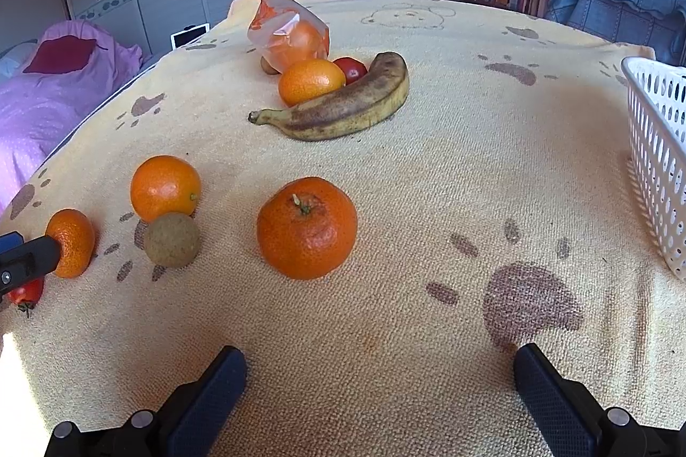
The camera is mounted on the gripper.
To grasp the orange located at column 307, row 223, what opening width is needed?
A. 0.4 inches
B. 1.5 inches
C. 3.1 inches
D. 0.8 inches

B

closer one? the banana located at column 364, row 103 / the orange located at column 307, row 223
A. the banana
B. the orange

B

